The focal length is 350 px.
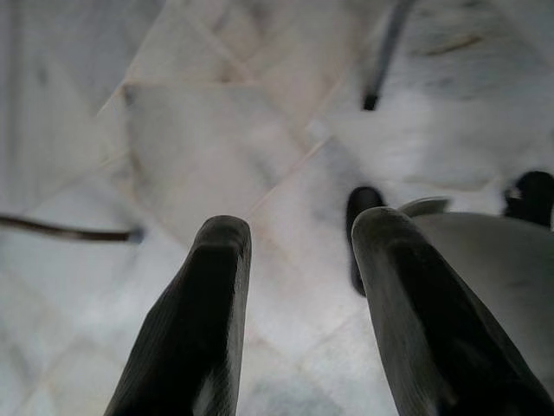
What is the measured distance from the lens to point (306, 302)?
649 millimetres

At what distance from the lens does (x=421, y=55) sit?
1.826 feet

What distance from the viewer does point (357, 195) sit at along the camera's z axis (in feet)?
1.984

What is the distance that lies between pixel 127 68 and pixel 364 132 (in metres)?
0.430

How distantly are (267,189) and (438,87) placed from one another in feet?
1.078

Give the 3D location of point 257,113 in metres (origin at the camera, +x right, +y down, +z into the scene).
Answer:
(-0.040, -0.162, 0.602)

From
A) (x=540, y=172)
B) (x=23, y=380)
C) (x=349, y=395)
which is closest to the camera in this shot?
(x=540, y=172)

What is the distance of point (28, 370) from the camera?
779mm

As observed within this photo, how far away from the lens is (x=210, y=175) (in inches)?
24.83

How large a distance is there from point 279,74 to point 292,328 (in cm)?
46.0

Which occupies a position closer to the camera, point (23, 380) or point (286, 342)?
point (286, 342)

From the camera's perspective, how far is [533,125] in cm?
56.3

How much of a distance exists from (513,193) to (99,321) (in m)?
0.821

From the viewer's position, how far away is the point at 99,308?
2.342 feet

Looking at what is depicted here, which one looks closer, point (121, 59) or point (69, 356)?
point (121, 59)

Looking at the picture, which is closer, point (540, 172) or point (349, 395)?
point (540, 172)

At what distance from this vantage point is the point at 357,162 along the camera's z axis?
59.9 cm

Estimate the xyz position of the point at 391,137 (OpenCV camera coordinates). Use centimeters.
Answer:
(18.6, -11.7, 58.5)

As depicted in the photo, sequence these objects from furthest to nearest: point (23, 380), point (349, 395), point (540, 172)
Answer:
point (23, 380) → point (349, 395) → point (540, 172)

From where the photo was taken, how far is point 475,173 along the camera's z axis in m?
0.584

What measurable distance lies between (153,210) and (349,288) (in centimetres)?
39.0

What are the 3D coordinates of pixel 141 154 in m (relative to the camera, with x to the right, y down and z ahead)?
(-0.255, -0.096, 0.640)

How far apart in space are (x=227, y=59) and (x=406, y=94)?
30.4 centimetres
